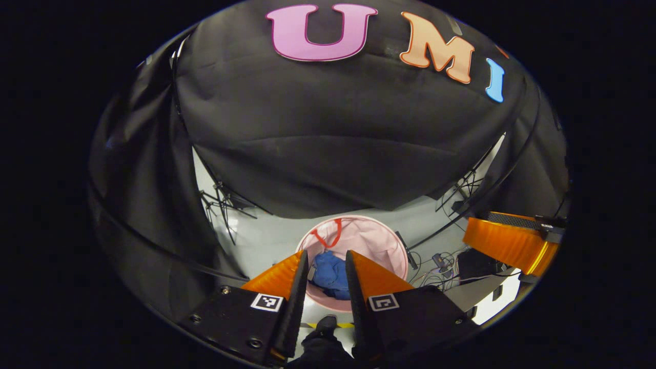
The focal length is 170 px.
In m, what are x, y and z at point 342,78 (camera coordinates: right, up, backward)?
(0.042, 0.339, -0.354)

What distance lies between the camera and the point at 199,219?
54.5cm

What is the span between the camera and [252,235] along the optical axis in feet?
3.23

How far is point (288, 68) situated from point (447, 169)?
2.646 feet

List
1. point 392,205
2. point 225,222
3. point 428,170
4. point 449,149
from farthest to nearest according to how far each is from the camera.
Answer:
point 392,205, point 225,222, point 428,170, point 449,149

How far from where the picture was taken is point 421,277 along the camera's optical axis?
84.7 centimetres

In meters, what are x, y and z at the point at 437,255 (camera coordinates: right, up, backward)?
(0.766, -0.535, -0.850)

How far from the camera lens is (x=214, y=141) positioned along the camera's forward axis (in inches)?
18.51

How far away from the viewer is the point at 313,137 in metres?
0.50

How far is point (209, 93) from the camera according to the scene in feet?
1.05

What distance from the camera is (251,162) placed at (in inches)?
22.58

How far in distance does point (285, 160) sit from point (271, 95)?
266 mm

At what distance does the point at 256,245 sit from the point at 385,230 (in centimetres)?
83.3

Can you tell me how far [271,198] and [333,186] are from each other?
13.28 inches

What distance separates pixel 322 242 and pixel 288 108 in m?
0.51

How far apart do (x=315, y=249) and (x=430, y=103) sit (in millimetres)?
728

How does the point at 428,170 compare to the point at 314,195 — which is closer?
the point at 428,170

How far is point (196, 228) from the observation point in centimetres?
52.1

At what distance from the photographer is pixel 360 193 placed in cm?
79.0

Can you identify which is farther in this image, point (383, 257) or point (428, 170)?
point (428, 170)

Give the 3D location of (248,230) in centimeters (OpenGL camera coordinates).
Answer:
(-54.7, -33.7, -100.3)

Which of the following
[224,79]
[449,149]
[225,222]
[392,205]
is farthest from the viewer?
[392,205]
